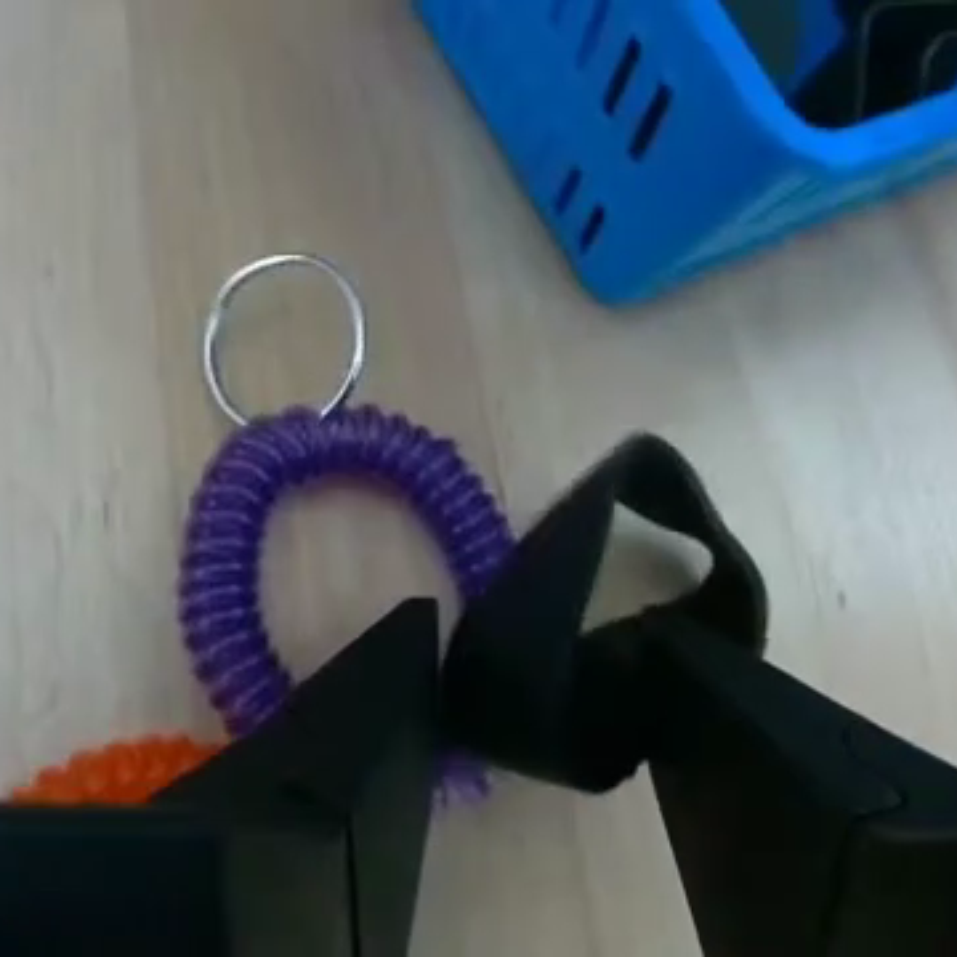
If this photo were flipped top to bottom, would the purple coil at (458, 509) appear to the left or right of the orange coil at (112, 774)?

Right

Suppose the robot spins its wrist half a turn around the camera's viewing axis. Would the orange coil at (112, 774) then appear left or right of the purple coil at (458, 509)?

Right

